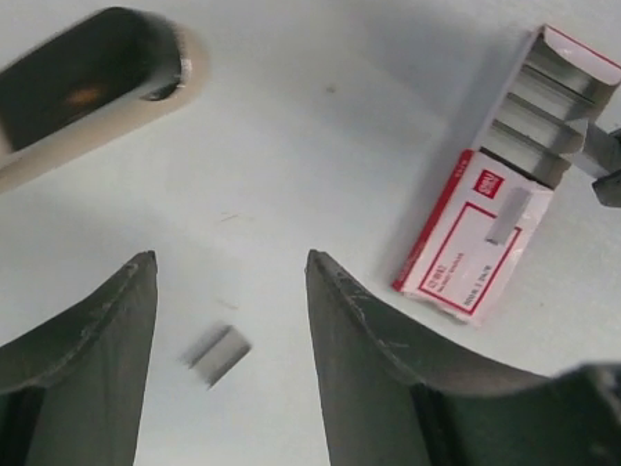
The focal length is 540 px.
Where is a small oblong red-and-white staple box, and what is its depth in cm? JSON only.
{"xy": [504, 180], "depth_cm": 22.3}
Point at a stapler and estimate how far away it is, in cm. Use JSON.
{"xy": [123, 67], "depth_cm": 16.7}
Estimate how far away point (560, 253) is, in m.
0.24
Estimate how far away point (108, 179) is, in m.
0.23
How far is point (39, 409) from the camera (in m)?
0.06
